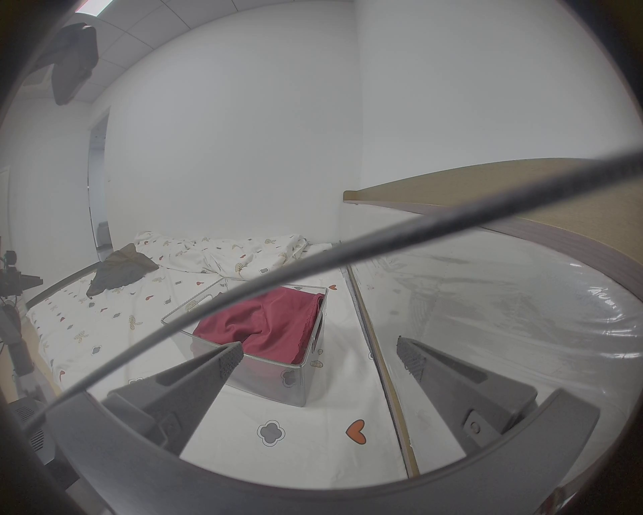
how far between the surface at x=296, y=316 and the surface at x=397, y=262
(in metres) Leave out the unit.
0.242

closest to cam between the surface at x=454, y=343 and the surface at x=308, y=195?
surface at x=454, y=343

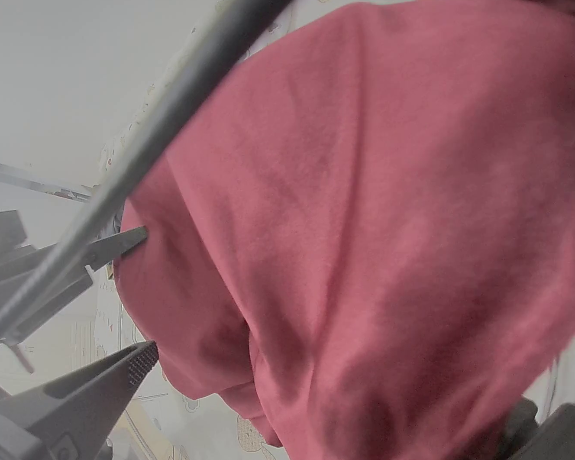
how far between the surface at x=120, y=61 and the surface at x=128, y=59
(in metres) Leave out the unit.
0.050

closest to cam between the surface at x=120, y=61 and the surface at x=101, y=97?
surface at x=120, y=61

